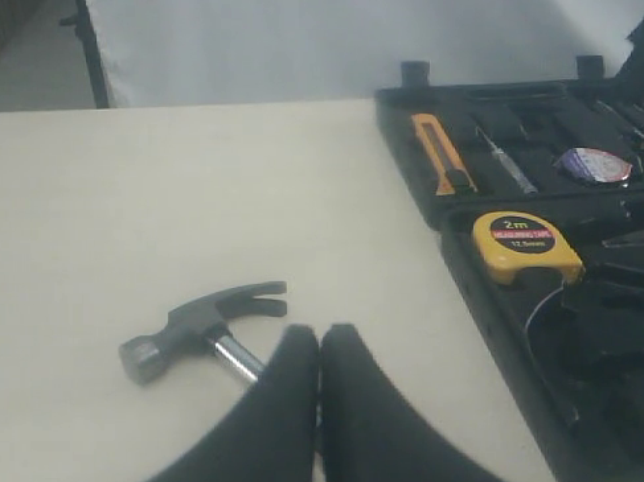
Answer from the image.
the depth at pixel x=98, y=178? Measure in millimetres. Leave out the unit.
522
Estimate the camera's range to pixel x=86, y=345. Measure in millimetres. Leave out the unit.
384
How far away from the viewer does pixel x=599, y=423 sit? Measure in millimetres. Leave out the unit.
325
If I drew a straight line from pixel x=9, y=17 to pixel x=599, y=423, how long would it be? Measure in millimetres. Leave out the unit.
2673
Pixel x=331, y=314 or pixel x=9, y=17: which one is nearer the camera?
pixel x=331, y=314
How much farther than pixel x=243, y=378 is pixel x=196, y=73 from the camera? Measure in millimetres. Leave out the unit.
340
